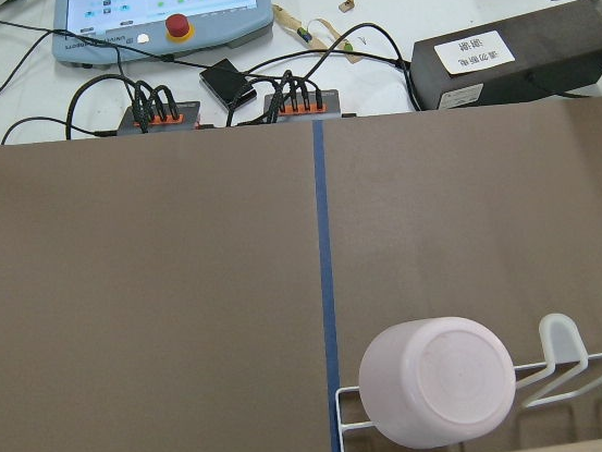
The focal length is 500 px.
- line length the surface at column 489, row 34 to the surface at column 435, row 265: 31.9 cm.
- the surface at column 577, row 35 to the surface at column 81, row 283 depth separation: 12.5 cm.
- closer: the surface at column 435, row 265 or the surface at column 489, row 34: The surface at column 435, row 265.
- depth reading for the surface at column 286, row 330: 41.7 cm.
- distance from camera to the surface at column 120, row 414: 39.9 cm.
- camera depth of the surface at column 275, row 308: 42.6 cm.
